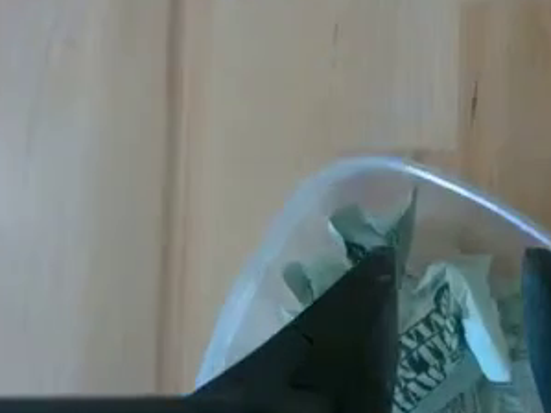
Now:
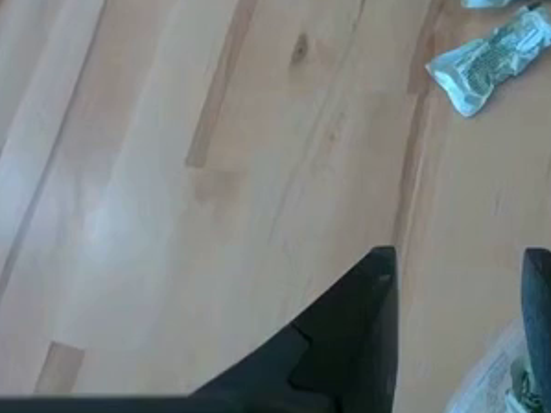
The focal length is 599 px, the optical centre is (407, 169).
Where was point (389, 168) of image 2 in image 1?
[150, 71]
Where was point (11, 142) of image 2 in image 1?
out of view
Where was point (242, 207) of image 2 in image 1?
out of view
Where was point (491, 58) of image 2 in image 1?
out of view
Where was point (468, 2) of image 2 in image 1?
out of view
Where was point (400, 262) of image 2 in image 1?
[180, 181]
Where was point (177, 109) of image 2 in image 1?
out of view
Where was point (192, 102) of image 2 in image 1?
out of view
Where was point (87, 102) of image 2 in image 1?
out of view
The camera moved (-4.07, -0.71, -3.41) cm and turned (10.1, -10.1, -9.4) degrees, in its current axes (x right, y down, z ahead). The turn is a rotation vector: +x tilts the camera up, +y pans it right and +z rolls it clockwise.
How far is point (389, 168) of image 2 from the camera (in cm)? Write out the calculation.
Match in image 1: (150, 71)
Lens distortion: small
Without the rotation = (150, 71) rotated by (-10.1, 10.1, 9.4) degrees = (280, 150)
Parallax in x = 280 − 389 = -109 px
Pixels from centre = 280 − 407 = -127 px
Depth = (focal length × move right − pixels from centre × move ahead) ÷ parallax = (599 × (-4.07) − (-127) × (-3.41)) ÷ (-109) = (-2437.93 − 433.07) ÷ (-109) = -2871 ÷ (-109) = 26.3 cm
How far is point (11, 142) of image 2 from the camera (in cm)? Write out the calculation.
Match in image 1: out of view, so can't triangulate
Depth by eye ≈ 33.9 cm
